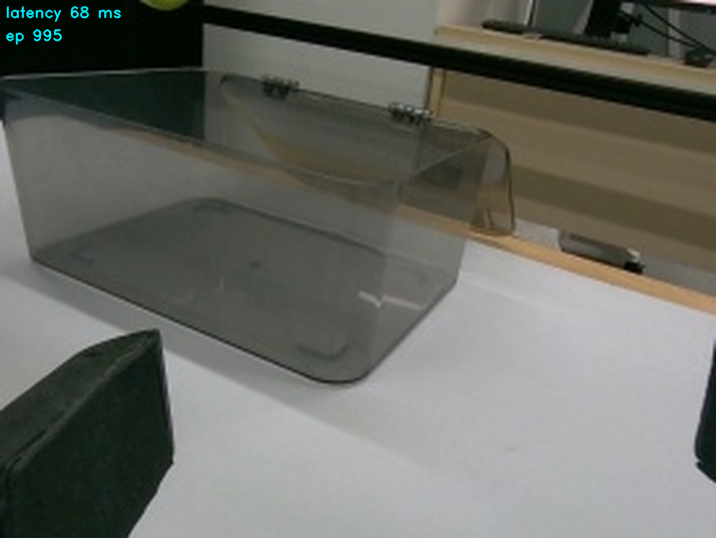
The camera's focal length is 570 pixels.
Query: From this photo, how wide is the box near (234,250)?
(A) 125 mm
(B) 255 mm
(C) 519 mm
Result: (B) 255 mm
